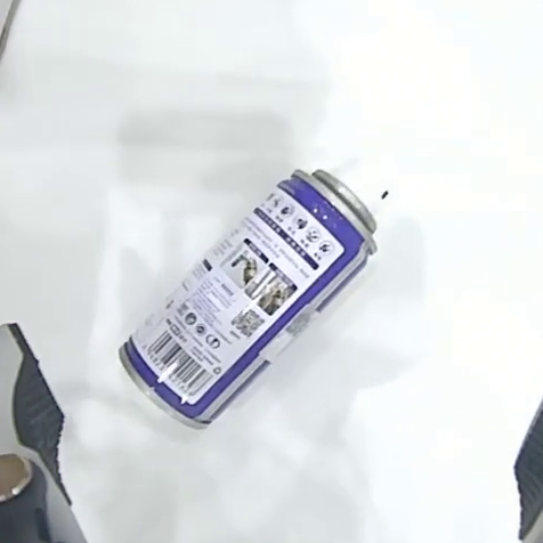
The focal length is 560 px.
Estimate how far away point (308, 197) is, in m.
0.190
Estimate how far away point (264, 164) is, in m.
0.227
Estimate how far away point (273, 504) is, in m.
0.234
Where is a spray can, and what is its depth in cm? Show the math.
Location: (251, 297)
Endpoints: (152, 398), (351, 193)
Apparent span = √((351 − 152)² + (398 − 193)²) = 286 px
True span ≈ 9.7 cm
Depth = focal length × true span ÷ apparent span = 560 × 9.7 ÷ 286 = 19.0 cm
